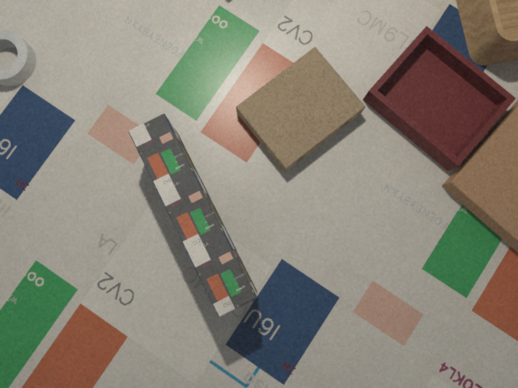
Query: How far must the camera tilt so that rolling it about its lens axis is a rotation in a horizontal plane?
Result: About 7°.
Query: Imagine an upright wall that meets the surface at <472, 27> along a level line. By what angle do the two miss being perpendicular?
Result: About 90°.
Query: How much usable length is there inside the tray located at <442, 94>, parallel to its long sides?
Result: About 3.9 inches.
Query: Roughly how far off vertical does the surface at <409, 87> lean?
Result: About 90°.
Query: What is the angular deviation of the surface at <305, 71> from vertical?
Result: About 90°.
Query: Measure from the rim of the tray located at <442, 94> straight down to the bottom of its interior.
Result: About 0.8 inches.
